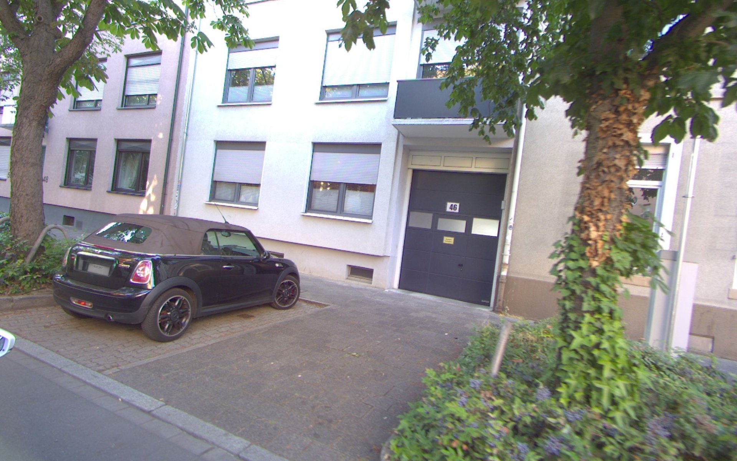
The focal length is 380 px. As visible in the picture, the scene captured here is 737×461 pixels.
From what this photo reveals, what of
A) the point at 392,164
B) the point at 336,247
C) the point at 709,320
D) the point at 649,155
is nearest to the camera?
the point at 649,155

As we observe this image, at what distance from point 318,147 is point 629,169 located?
28.9 feet

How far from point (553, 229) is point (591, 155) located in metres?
5.82

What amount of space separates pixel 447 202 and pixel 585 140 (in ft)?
22.8

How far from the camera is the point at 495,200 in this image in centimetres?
899

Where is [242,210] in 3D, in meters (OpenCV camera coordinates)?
(-3.83, -0.87, 11.35)

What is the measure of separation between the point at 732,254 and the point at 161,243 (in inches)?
358

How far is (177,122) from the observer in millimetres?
12679

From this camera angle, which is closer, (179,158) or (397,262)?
(397,262)

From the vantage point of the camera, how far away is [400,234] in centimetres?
983

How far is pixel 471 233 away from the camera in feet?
30.1

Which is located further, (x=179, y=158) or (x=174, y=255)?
(x=179, y=158)

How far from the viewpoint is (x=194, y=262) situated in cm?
476

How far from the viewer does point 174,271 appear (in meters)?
4.51

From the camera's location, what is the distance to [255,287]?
6.06 metres

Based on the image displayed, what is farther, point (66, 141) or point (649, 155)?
point (66, 141)

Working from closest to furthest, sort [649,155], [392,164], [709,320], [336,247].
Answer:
[649,155]
[709,320]
[392,164]
[336,247]

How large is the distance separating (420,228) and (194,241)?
19.8 ft

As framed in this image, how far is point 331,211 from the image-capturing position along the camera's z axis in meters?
10.2

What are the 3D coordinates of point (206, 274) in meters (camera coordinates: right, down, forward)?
(-2.11, 0.42, 4.89)

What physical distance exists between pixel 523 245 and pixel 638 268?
584 cm

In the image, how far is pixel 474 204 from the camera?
9202mm

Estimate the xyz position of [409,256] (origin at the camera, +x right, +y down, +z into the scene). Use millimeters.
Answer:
(1027, 388, 9813)
